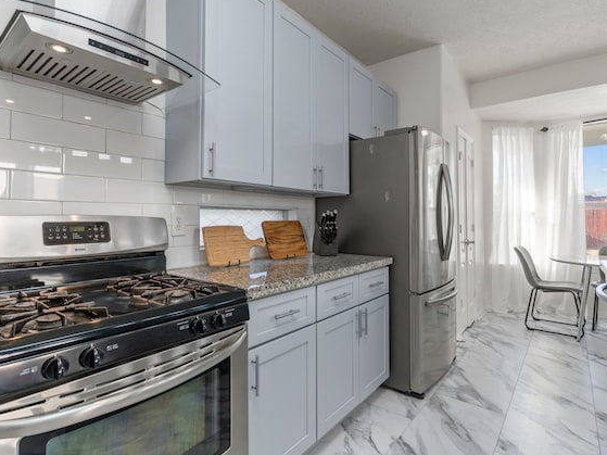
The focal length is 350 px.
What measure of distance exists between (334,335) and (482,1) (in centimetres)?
252

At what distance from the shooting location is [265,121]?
1.86 meters

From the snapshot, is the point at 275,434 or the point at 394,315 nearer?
the point at 275,434

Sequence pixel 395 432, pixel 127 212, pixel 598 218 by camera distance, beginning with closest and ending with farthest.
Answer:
pixel 127 212 → pixel 395 432 → pixel 598 218

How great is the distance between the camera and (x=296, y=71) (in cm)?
207

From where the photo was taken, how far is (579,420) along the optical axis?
6.87 ft

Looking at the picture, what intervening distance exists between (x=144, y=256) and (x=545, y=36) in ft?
11.6

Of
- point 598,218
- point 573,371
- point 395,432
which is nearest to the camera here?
point 395,432

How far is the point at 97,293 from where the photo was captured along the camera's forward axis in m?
1.25

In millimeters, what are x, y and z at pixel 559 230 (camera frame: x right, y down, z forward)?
(3051, 39, 4300)

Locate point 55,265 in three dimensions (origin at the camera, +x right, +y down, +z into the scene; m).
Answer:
(-0.92, 0.14, 1.28)

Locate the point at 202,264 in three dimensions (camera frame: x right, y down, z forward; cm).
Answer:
(-55, 20, 188)

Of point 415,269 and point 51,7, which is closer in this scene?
point 51,7

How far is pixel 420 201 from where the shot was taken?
89.6 inches

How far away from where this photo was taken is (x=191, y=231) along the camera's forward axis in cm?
182

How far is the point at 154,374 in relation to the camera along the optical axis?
957 mm

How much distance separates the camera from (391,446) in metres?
1.81

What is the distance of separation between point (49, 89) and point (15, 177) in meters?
0.37

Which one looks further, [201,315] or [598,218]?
[598,218]

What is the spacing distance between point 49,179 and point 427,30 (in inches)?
113

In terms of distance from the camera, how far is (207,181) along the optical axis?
1648 millimetres

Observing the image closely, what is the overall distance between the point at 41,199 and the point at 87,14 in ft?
2.23

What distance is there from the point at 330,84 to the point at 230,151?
1053 millimetres
